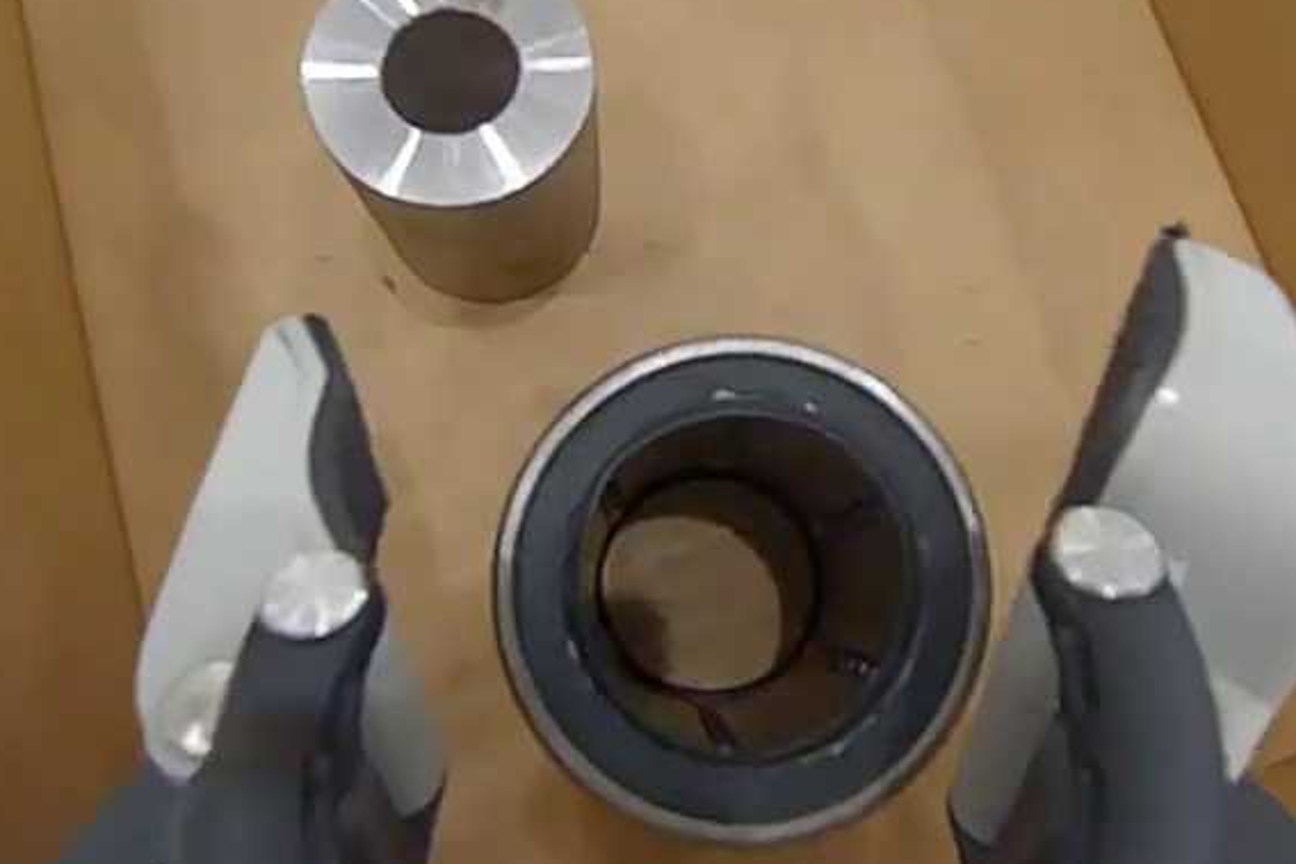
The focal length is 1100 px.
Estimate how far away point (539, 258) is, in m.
0.169
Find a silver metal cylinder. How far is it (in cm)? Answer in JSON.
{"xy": [468, 197], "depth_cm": 13.7}
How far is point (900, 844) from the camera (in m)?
0.167
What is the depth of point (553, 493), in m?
0.113
